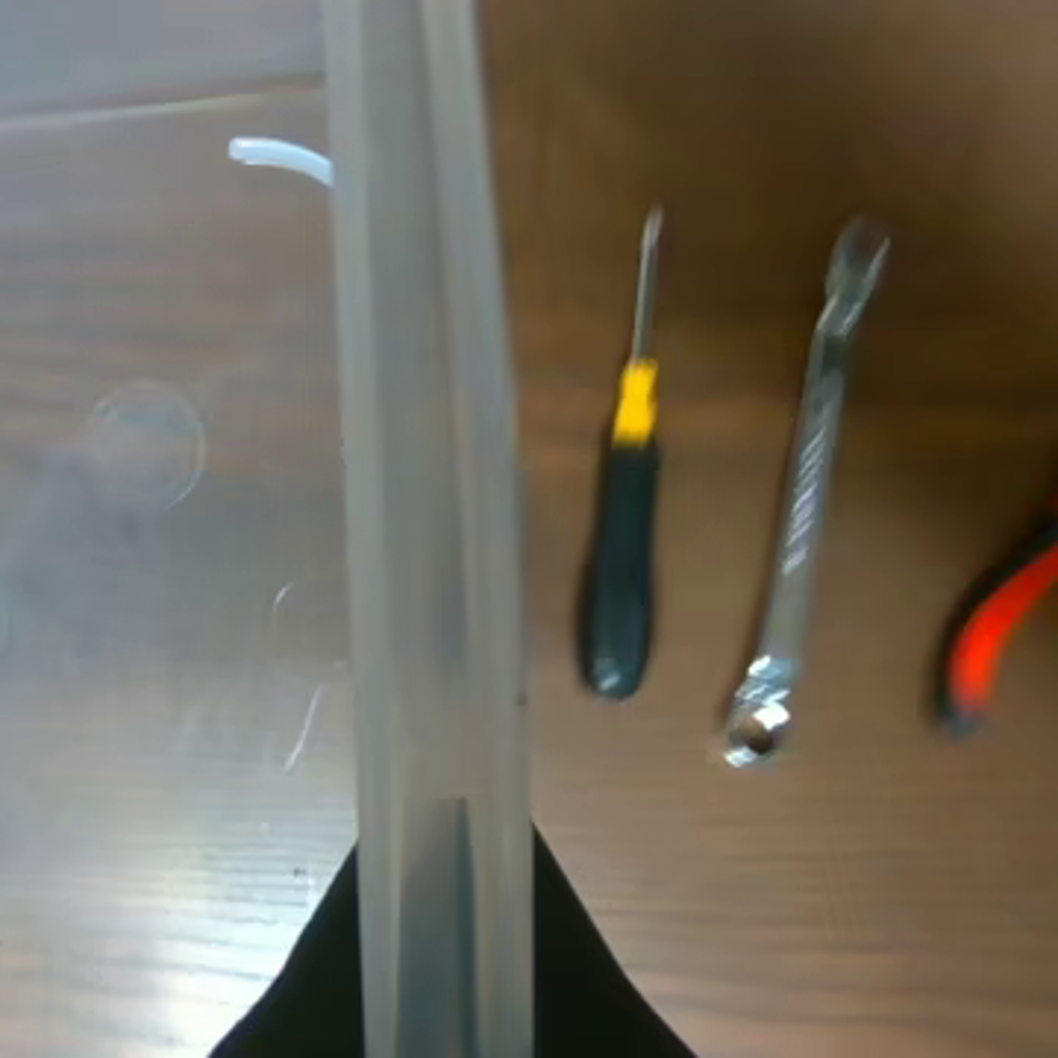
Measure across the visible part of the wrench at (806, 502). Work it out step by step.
True size ≈ 17.5 cm
Endpoints: (748, 765), (869, 220)
Apparent size = √((869 - 748)² + (765 - 220)²) = 558 px
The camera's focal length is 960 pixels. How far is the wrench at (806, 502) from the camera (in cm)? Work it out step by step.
Depth = focal length × true size / apparent size = 960 × 17.5 / 558 = 30.1 cm
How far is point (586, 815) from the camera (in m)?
0.29
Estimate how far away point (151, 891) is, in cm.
29.2
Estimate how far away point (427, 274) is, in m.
0.28
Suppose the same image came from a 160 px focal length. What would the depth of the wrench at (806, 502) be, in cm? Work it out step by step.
Depth = focal length × true size / apparent size = 160 × 17.5 / 558 = 5.0 cm
